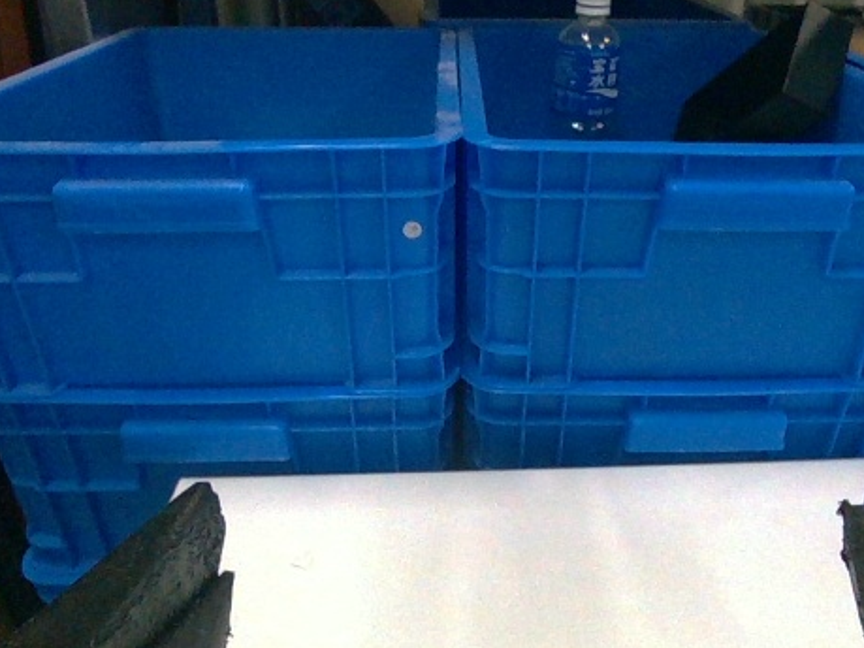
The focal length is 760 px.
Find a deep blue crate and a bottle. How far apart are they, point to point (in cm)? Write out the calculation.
Deep blue crate: pixel (168, 208), depth ≈ 38.8 cm
Bottle: pixel (582, 87), depth ≈ 69.3 cm
Gap in the image plane ≈ 30.3 cm
Depth gap = 69.3 − 38.8 = 30.5 cm
Distance = √(gap in the image plane² + depth gap²) = √(30.3² + 30.5²) = 43.0 cm
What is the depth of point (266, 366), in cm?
45.7
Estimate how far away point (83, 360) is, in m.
0.450
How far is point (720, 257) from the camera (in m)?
0.437
